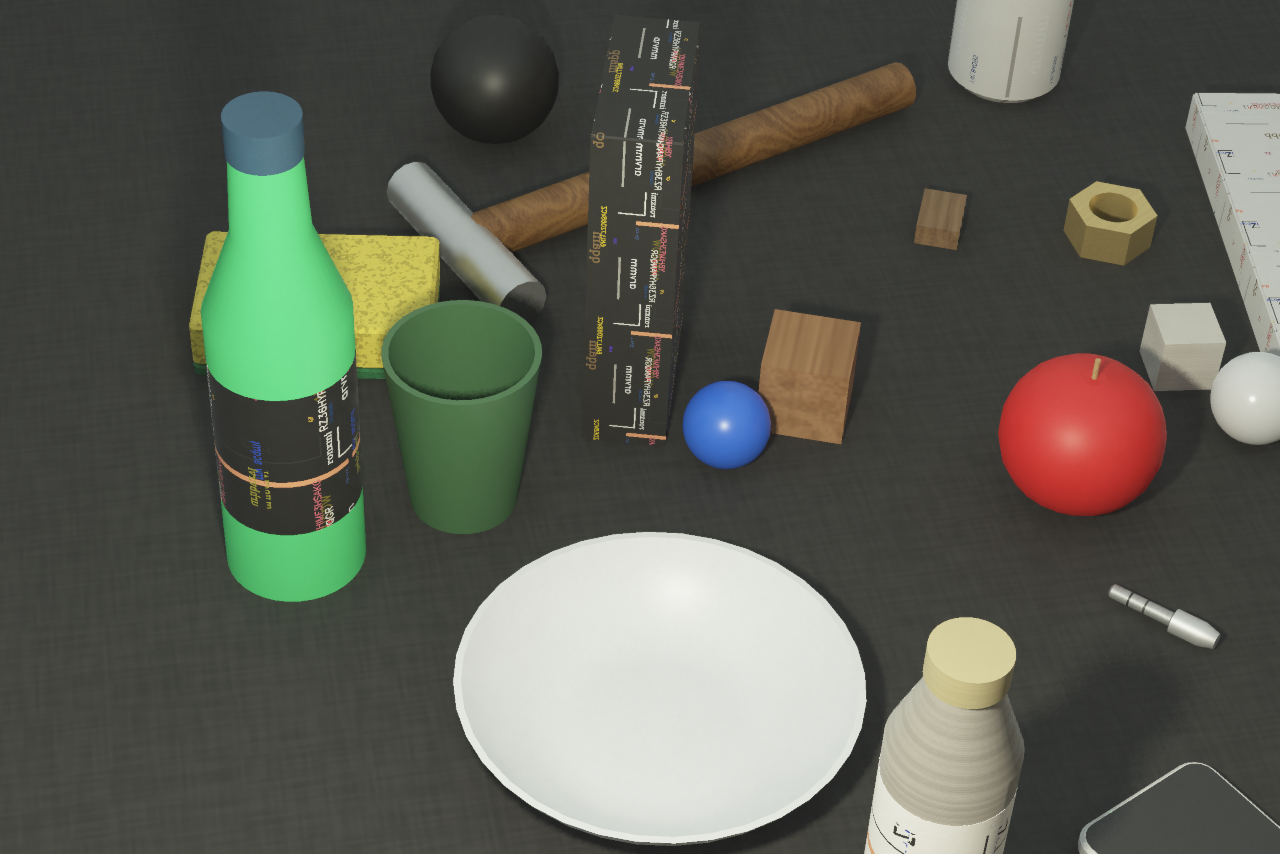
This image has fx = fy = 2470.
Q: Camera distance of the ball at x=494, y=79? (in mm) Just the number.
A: 1249
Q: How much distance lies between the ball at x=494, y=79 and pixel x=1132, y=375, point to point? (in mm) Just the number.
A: 368
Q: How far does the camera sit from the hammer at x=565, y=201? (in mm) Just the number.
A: 1225
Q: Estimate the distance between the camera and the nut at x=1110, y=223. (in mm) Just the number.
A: 1233
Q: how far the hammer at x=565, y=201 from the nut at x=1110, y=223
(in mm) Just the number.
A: 273
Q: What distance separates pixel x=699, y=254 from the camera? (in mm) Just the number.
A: 1235
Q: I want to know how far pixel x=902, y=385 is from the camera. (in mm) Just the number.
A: 1168
